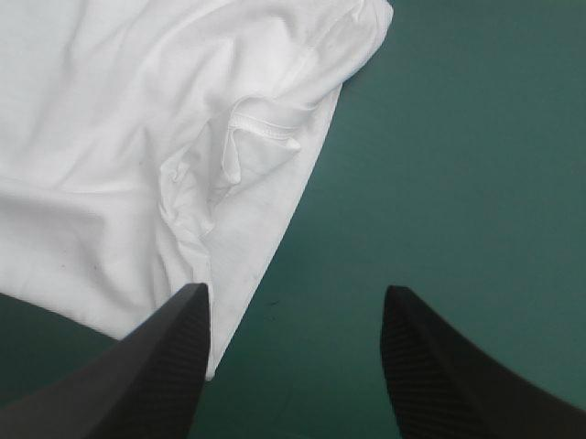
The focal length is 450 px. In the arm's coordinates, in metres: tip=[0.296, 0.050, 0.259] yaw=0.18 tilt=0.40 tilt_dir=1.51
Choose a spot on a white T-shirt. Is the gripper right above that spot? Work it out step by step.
White T-shirt: at (163, 123)
Where the gripper would land: (265, 253)
Error right in the image ~ -0.066 m
Error up in the image ~ 0.082 m
Image right, in the arm's axes = (cos(yaw), sin(yaw)) = (cos(0.18), sin(0.18)) = (0.984, 0.179)
Image up, in the arm's axes = (-sin(yaw), cos(yaw)) = (-0.179, 0.984)
Move = error right * image right + error up * image up = -0.066 * (0.984, 0.179) + 0.082 * (-0.179, 0.984) = (-0.080, 0.069) m
New position = tip + move = (0.296, 0.050) + (-0.080, 0.069) = (0.216, 0.119) m
Length of the move = sqrt((-0.080)**2 + 0.069**2) = 0.106 m
Lined up (within 0.02 m)? 0.106 >= 0.02, so no
